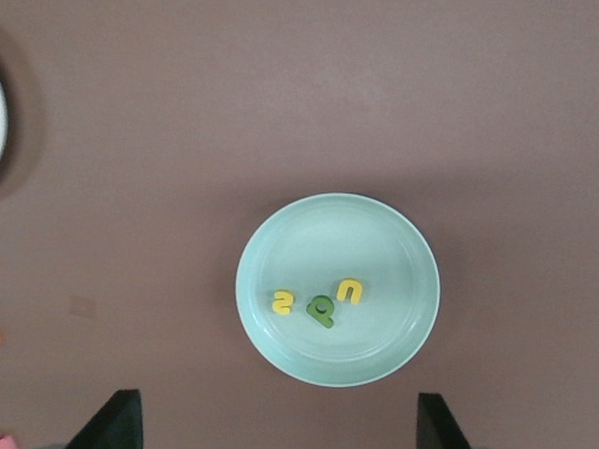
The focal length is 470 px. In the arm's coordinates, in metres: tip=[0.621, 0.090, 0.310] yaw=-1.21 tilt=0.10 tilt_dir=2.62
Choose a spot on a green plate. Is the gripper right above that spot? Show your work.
Green plate: at (327, 239)
Spot straight below the gripper: (326, 237)
Gap right in the image ≈ 0.001 m
Gap up in the image ≈ -0.001 m
Image right, in the arm's axes = (cos(yaw), sin(yaw)) = (cos(-1.21), sin(-1.21)) = (0.353, -0.936)
Image up, in the arm's axes = (-sin(yaw), cos(yaw)) = (0.936, 0.353)
Move = gap right · image right + gap up · image up = 0.001 · (0.353, -0.936) + (-0.001) · (0.936, 0.353) = (-0.001, -0.001) m
Target = tip + move = (0.621, 0.090) + (-0.001, -0.001) = (0.620, 0.089) m
Distance to move = √((-0.001)² + (-0.001)²) = 0.001 m
Lined up (within 0.02 m)? 0.001 < 0.02, so yes
